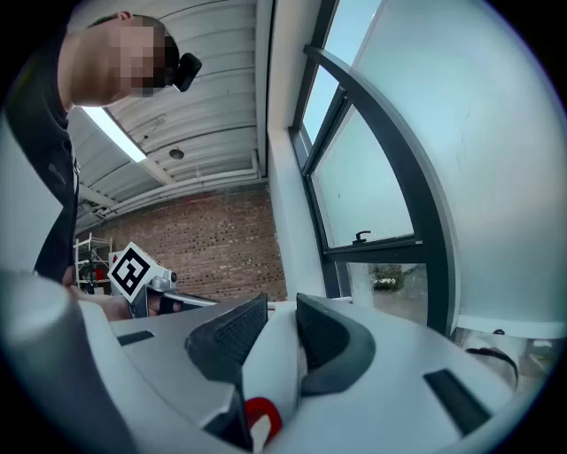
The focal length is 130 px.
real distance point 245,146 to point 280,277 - 2.23 m.
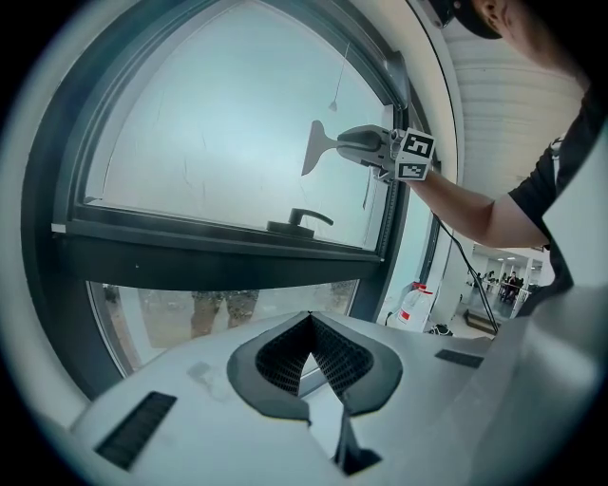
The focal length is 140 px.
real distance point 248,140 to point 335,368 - 0.36 m.
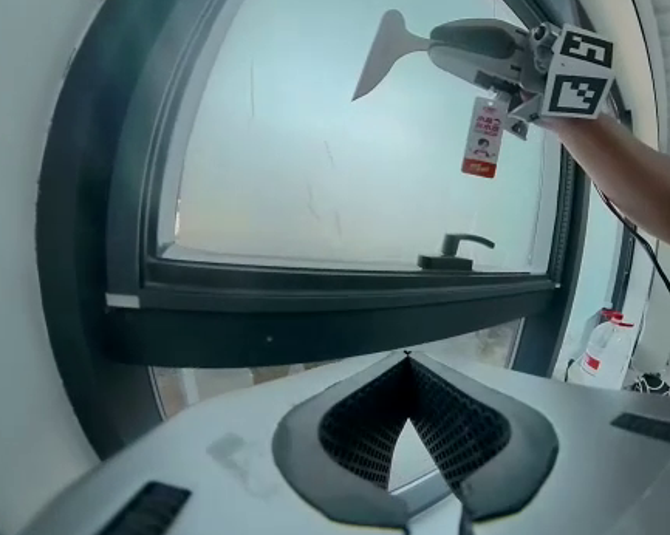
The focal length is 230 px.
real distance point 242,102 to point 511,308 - 0.59 m.
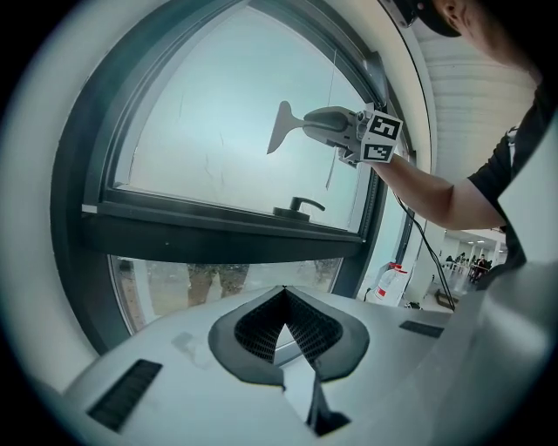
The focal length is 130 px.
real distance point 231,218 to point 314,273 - 0.47 m.
